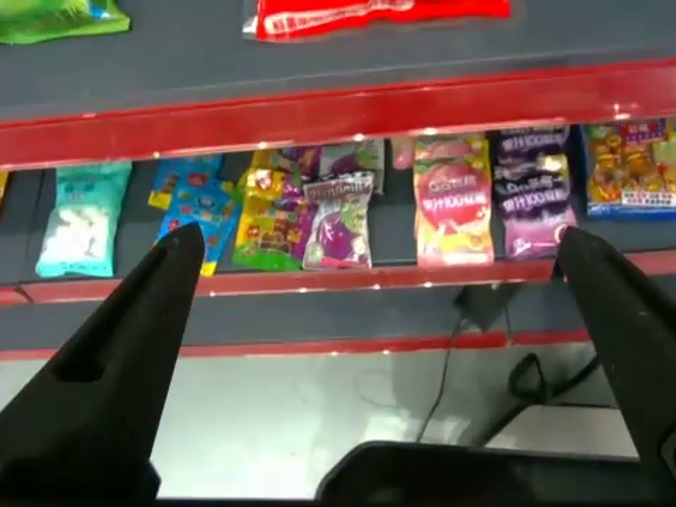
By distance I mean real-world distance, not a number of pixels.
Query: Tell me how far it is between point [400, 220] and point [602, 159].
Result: 29.9 centimetres
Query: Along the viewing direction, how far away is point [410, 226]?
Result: 69.7 centimetres
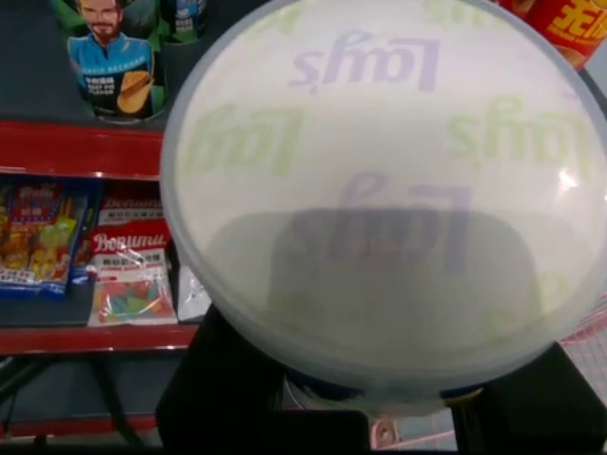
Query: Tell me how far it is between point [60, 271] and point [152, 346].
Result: 17.7 centimetres
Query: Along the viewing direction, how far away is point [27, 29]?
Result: 39.7 centimetres
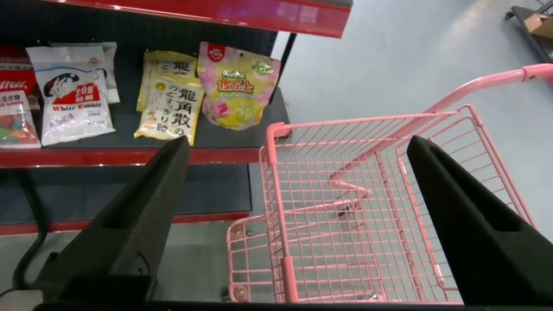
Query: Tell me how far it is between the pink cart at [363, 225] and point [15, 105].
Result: 113.9 centimetres
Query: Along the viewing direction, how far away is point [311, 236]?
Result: 111.5 centimetres
